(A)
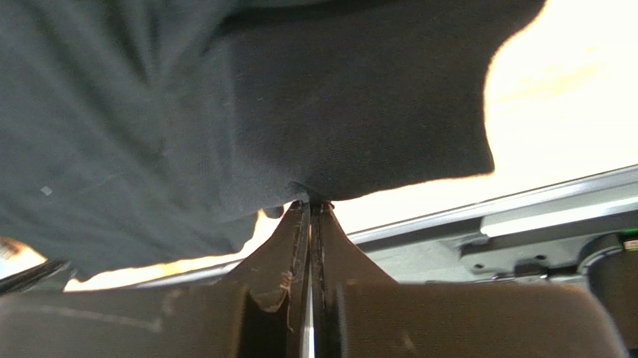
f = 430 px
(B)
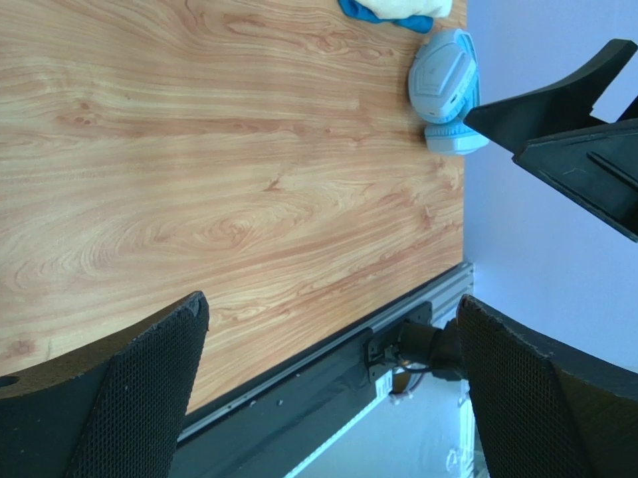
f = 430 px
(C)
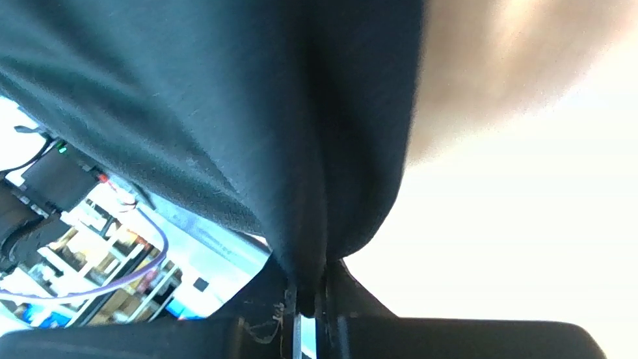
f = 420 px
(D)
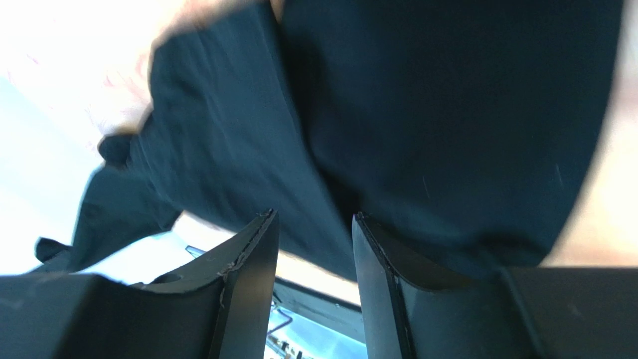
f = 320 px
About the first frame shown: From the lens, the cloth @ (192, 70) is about 22 cm away.
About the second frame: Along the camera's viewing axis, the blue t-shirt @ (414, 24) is 62 cm out.
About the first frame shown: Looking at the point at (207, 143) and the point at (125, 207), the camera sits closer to the point at (207, 143).
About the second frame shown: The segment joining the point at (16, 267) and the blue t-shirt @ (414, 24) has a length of 58 cm.
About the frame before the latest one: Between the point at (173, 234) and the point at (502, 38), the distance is 48 cm.
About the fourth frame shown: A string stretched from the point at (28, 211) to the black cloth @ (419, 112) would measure 90 cm.
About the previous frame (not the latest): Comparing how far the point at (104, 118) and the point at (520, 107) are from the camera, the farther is the point at (104, 118).
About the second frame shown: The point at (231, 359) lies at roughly 45 cm from the camera.
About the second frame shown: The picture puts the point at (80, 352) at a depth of 9 cm.
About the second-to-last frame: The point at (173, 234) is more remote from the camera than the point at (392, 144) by 39 cm.
